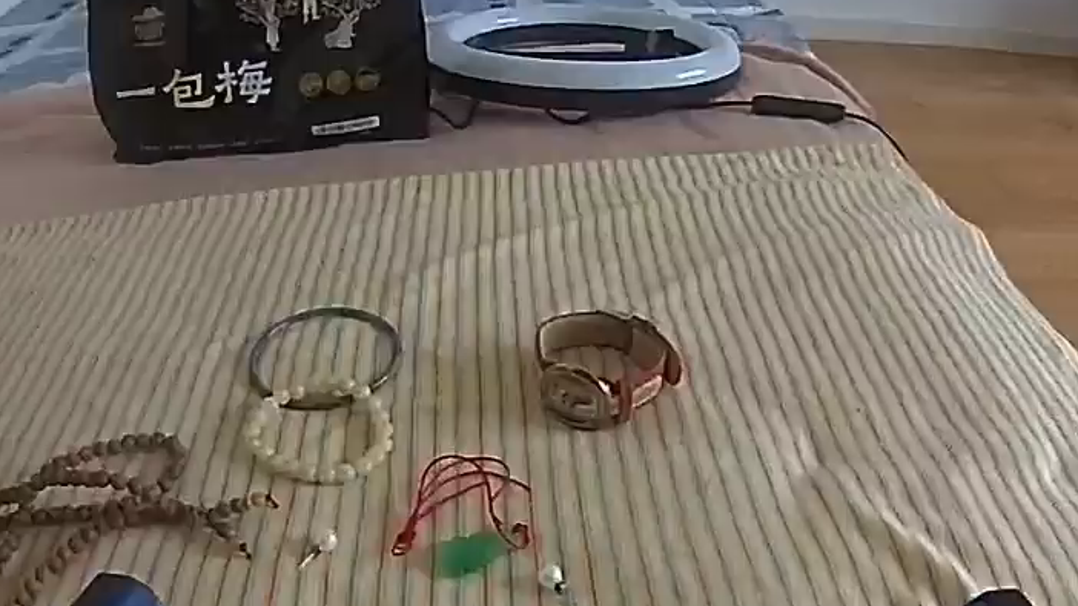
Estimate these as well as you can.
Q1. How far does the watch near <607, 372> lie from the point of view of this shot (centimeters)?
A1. About 41.4 cm from the camera.

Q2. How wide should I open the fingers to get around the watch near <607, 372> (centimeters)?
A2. Something like 6.3 cm.

